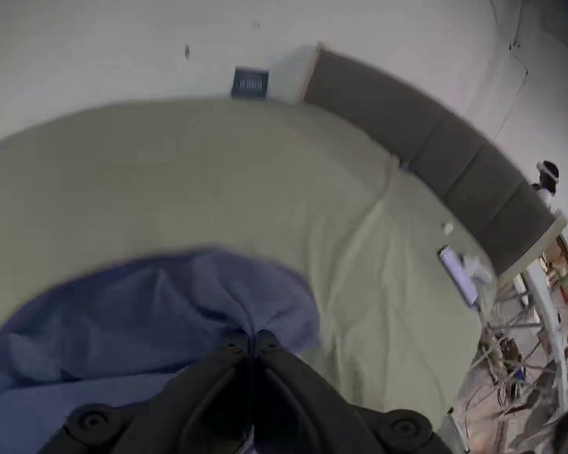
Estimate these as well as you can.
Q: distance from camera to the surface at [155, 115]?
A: 52.9 centimeters.
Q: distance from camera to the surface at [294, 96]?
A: 106.6 centimeters.
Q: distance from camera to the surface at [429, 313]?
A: 33.4 centimeters.
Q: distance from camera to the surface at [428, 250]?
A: 45.6 centimeters.
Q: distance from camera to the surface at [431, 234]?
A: 50.6 centimeters.
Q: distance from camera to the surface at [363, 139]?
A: 74.6 centimeters.
